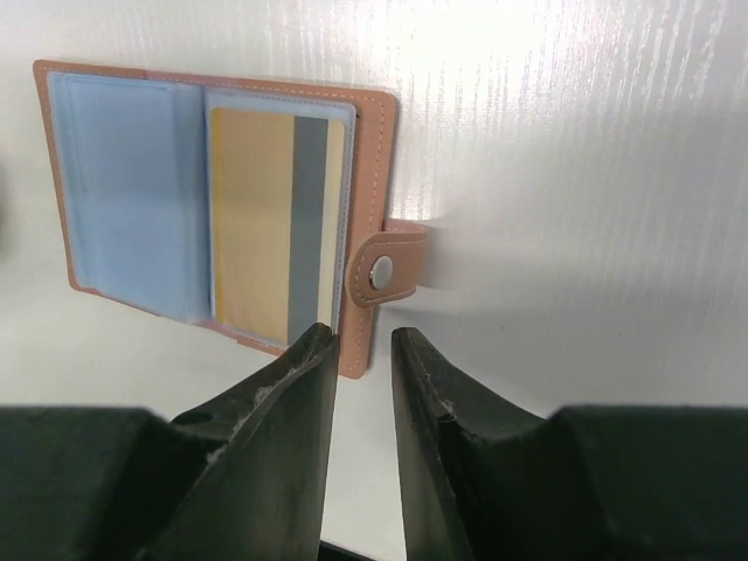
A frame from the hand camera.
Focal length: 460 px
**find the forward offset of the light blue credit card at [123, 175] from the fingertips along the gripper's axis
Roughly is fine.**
7cm.

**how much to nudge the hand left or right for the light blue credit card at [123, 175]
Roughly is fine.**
Left 10cm.

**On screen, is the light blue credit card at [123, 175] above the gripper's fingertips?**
Yes.

